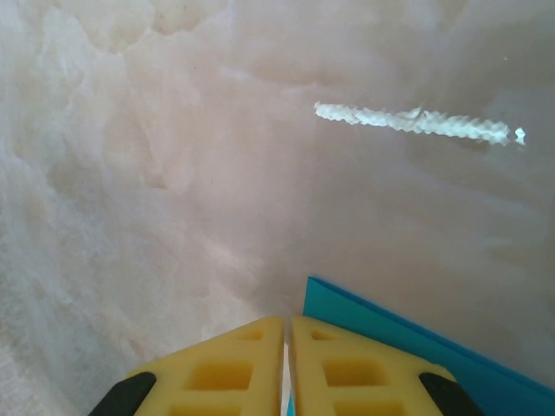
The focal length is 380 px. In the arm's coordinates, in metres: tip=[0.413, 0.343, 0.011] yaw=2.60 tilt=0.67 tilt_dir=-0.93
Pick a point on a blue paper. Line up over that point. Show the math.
Blue paper: pixel (501, 391)
Spot straight below the gripper: (289, 333)
Error right in the picture ≈ 0.047 m
Error up in the picture ≈ 0.006 m, ignoring height (the point only appears below the landing spot because of the viewpoint)
Picture right, in the arm's axes = (cos(yaw), sin(yaw)) = (cos(2.60), sin(2.60)) = (-0.857, 0.516)
Picture up, in the arm's axes = (-sin(yaw), cos(yaw)) = (-0.516, -0.857)
Move = error right · picture right + error up · picture up = 0.047 · (-0.857, 0.516) + 0.006 · (-0.516, -0.857) = (-0.043, 0.019) m
Target = tip + move = (0.413, 0.343) + (-0.043, 0.019) = (0.370, 0.362) m
Distance to move = √((-0.043)² + 0.019²) = 0.047 m
Already lined up (within 0.02 m)? 0.047 ≥ 0.02, so no
